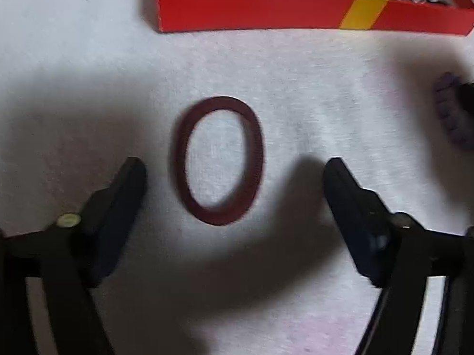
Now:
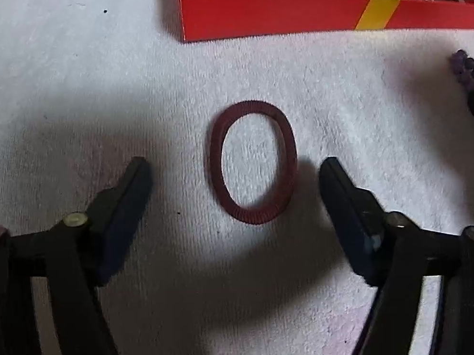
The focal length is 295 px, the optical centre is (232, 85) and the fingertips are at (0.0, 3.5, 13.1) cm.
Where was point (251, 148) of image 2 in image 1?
[218, 145]
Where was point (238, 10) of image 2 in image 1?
[218, 2]
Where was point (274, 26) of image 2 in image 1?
[254, 20]
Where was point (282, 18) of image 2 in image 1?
[263, 13]
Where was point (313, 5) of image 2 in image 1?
[297, 0]
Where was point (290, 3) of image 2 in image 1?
out of view
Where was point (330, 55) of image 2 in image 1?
[310, 54]
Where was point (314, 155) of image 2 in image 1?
[283, 157]
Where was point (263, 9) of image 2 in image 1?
[244, 3]
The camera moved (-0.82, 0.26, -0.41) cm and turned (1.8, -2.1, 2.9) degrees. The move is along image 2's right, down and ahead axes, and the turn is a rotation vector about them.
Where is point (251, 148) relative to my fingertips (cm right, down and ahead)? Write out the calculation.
Match in image 1: (218, 145)
Lens distortion: small
Without the rotation = (218, 145) rotated by (-1.8, 2.1, -2.9) degrees = (232, 155)
Disparity in x = 232 − 251 = -19 px
Pixels from centre = 232 − 232 = 0 px
Depth = (focal length × move right − pixels from centre × move ahead) ÷ disparity = (295 × (-0.82) − 0 × (-0.41)) ÷ (-19) = (-241.9 − 0) ÷ (-19) = -241.9 ÷ (-19) = 12.7 cm
Right of the camera = (x − centre x) × depth ÷ focal length = (251 − 232) × 12.7 ÷ 295 = 0.8 cm
Down from the camera = (y − centre y) × depth ÷ focal length = (148 − 85) × 12.7 ÷ 295 = 2.7 cm
Offset = (right, down, depth) − fingertips = (0.8, 2.7, 12.7) − (0.0, 3.5, 13.1) = (0.8, -0.8, -0.4) cm
Would the fingertips close on that exact spot? yes
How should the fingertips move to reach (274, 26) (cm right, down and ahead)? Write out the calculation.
Match in image 1: (254, 20)
Lens distortion: too large to triangulate
Estimated depth ≈ 17.2 cm
Right of the camera ≈ 2.5 cm
Down from the camera ≈ -3.6 cm
Offset = (right, down, depth) − fingertips = (2.5, -3.6, 17.2) − (0.0, 3.5, 13.1) = (2.5, -7.1, 4.1) cm
Would the fingertips close on that exact spot? no
